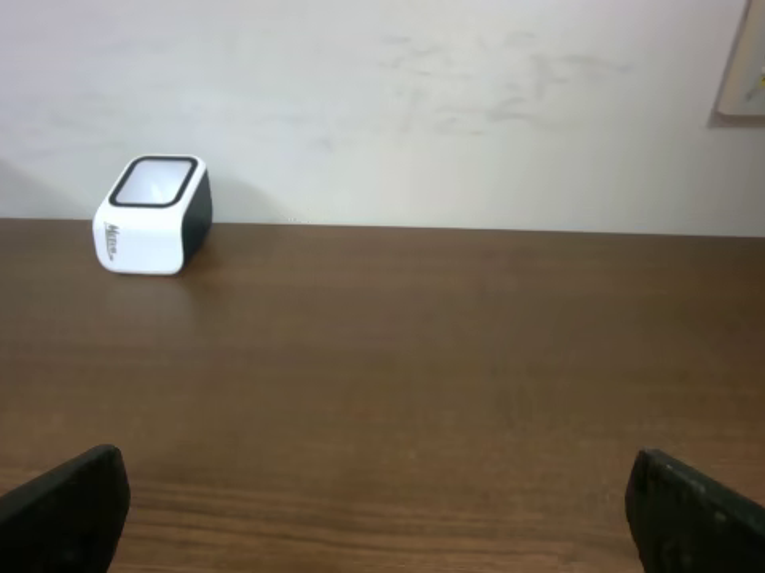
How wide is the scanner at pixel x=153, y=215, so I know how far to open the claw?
Just about 12.0 centimeters.
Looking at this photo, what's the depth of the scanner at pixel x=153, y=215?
Looks like 49.7 centimeters.
